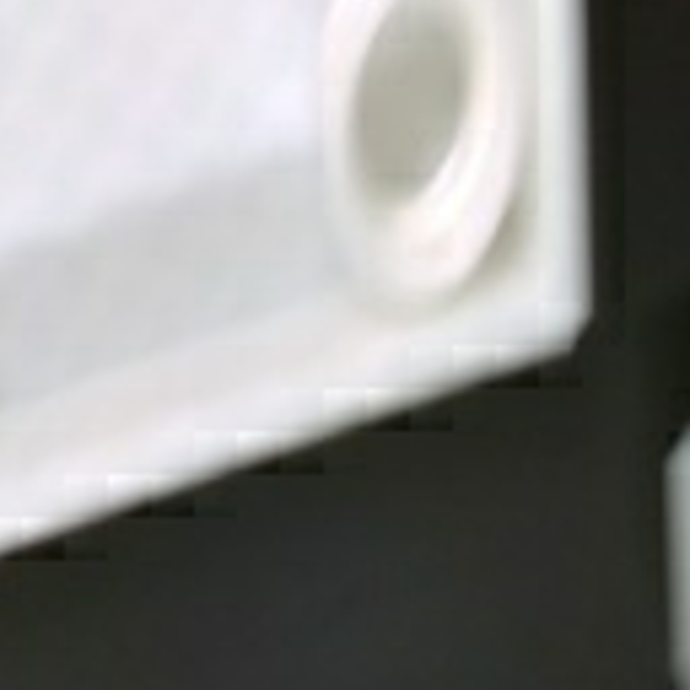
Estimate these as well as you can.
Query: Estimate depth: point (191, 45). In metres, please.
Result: Roughly 0.163 metres from the viewpoint.
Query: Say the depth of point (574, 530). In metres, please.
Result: 0.194 metres from the camera.
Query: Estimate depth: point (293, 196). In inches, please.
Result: Roughly 6.7 inches from the viewpoint.
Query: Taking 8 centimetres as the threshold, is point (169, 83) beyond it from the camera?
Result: Yes.
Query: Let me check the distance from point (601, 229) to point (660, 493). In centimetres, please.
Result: My estimate is 3.8 centimetres.
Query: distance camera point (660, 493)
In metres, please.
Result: Its depth is about 0.195 metres.
